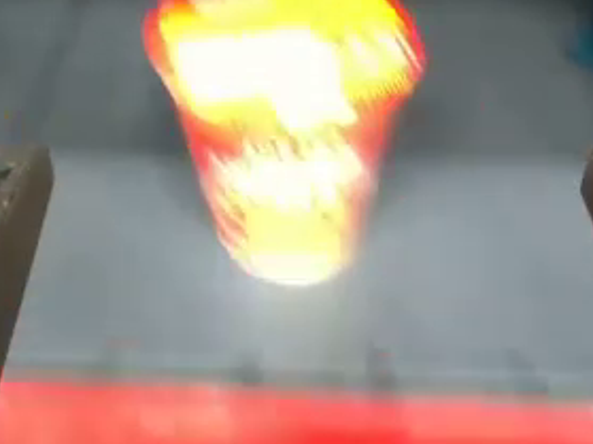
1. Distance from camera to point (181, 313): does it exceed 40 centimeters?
No.
